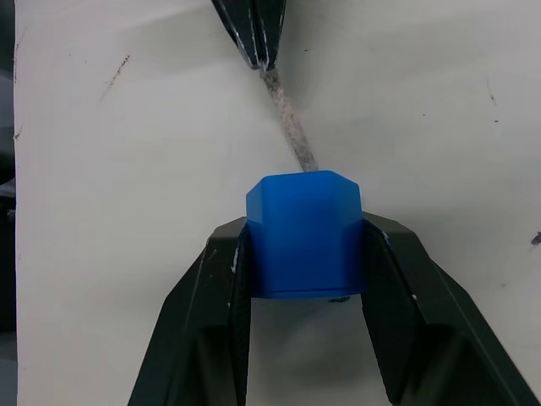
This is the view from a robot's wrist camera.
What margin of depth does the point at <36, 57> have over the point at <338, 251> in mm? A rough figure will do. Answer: 62mm
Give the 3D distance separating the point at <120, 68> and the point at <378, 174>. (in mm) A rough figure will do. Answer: 107mm
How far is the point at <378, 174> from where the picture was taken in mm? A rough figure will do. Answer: 107mm
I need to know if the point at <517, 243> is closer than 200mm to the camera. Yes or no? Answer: Yes
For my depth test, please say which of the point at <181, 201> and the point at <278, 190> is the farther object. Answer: The point at <181, 201>
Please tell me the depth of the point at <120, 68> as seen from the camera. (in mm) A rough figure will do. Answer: 130mm
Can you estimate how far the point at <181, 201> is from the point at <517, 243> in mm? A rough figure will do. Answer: 105mm
